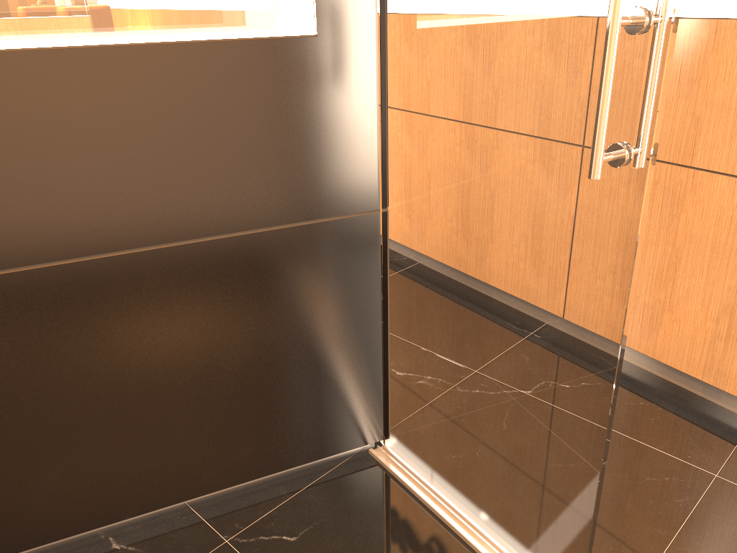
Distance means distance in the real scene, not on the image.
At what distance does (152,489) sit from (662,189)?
2144 mm

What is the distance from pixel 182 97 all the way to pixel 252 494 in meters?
1.32

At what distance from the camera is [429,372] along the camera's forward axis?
6.47 ft

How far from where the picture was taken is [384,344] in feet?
7.06

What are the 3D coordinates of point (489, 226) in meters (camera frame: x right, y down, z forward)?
(0.30, -0.12, 1.59)

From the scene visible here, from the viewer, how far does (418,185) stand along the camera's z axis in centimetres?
179

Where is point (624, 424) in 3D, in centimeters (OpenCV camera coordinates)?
(99, 57, 248)

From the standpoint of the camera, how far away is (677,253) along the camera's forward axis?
251cm

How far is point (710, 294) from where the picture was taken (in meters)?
2.44

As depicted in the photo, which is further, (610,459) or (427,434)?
(610,459)

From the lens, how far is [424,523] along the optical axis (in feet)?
6.68

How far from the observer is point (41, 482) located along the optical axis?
72.5 inches

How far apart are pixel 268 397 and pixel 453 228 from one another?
0.84 metres

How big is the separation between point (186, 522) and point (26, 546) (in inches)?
18.0

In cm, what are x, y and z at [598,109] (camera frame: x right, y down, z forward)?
(42, -31, 117)

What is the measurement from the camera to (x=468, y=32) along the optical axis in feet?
4.88

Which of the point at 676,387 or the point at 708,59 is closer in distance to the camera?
the point at 708,59

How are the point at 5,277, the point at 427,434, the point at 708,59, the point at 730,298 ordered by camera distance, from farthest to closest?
the point at 730,298
the point at 708,59
the point at 427,434
the point at 5,277

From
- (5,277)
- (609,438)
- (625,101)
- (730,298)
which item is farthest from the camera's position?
(730,298)

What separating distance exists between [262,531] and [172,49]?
1446mm

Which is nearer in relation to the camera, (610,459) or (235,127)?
(235,127)

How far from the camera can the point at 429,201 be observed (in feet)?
5.79

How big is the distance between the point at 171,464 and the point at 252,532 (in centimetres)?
34
